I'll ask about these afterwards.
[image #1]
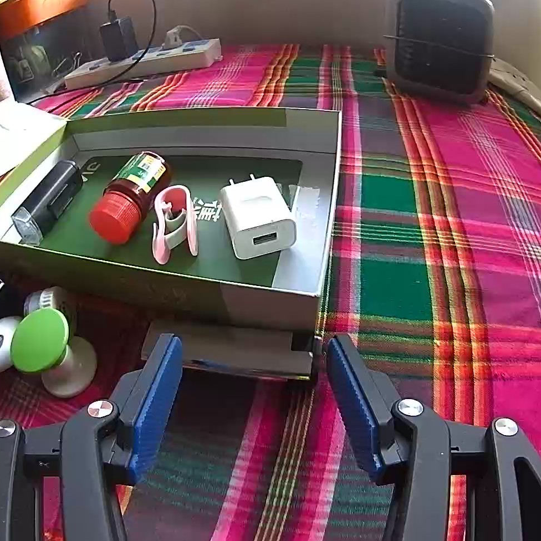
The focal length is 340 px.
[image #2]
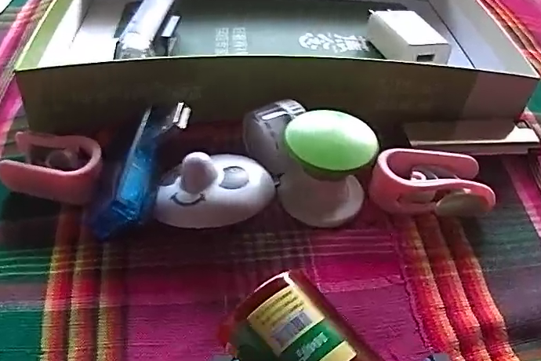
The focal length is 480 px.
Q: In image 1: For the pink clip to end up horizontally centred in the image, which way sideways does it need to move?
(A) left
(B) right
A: (B)
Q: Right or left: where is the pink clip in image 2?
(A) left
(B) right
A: (B)
